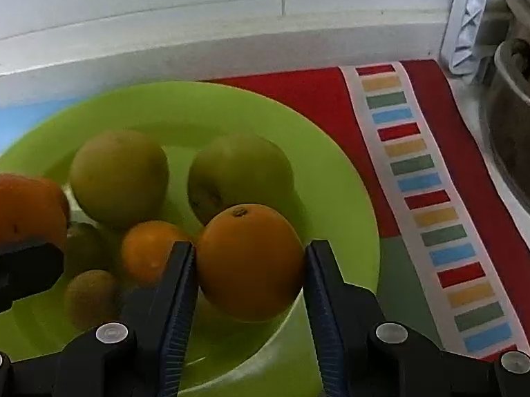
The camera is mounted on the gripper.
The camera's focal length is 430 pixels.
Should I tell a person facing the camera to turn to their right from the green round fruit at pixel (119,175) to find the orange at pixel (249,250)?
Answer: no
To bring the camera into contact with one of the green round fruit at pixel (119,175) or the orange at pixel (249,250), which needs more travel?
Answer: the green round fruit
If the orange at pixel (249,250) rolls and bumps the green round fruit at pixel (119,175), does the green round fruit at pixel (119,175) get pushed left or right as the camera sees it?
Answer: left
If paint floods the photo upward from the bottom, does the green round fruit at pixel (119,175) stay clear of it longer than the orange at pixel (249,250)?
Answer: yes
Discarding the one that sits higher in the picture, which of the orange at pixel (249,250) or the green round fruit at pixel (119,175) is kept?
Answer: the orange
